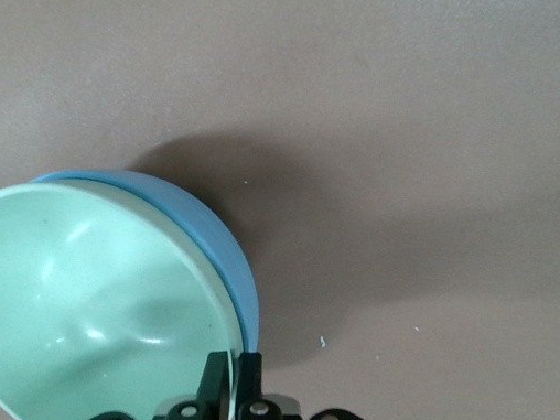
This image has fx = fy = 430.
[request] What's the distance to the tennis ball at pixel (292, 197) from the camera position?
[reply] No tennis ball in view.
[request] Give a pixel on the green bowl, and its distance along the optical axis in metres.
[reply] (71, 309), 0.190 m
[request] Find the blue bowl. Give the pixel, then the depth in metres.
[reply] (229, 255), 0.164 m
